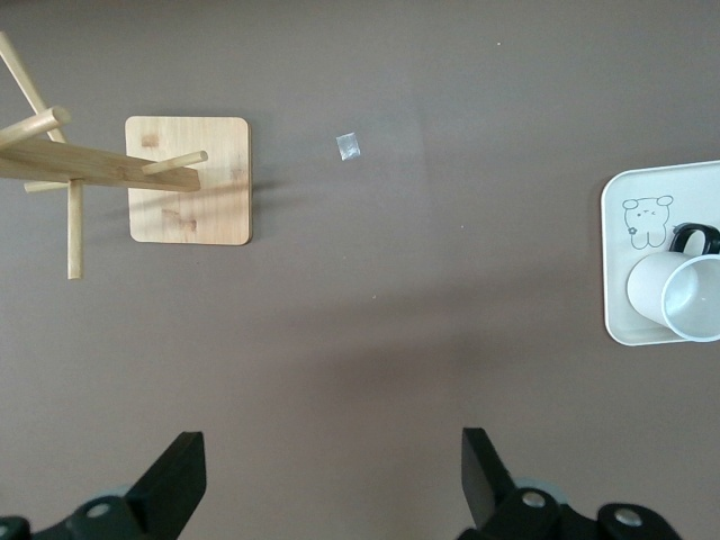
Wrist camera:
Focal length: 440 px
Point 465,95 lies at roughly 21 inches from the camera.
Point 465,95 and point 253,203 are 12 inches apart.
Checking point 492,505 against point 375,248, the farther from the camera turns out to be point 375,248.
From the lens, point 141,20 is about 21 inches away.
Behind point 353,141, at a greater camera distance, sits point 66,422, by 3 inches.
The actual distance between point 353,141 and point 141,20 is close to 12 inches.
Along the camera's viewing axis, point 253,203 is 22 inches out.
